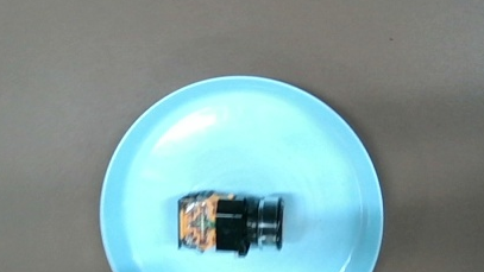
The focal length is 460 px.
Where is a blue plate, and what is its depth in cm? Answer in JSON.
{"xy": [239, 133], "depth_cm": 30.4}
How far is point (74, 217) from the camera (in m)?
0.327
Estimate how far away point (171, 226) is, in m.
0.316
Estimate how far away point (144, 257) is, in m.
0.317
